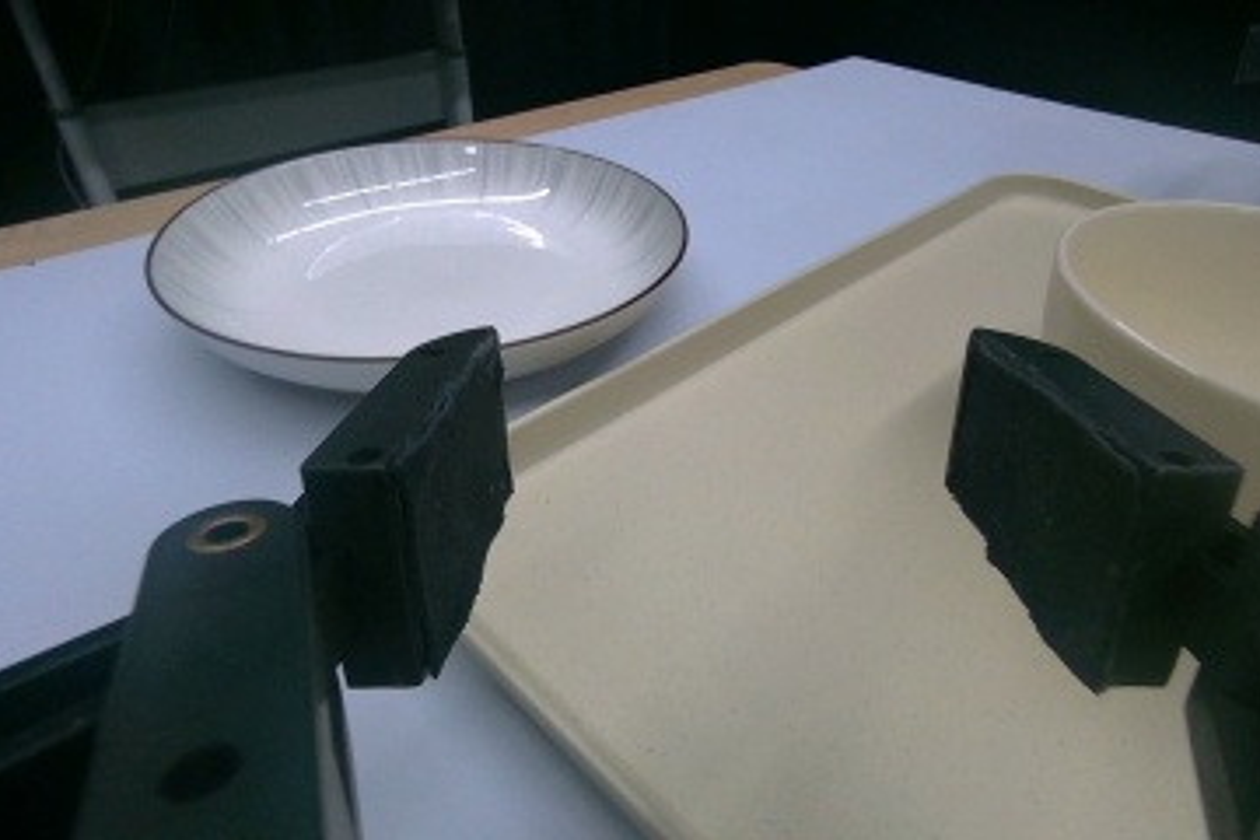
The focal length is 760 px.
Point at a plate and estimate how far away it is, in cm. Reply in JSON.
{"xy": [418, 253], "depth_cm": 30.5}
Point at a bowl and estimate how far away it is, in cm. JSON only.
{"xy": [1251, 330], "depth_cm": 22.1}
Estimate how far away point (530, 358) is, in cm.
21.7
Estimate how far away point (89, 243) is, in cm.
35.5
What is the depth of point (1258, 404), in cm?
14.1
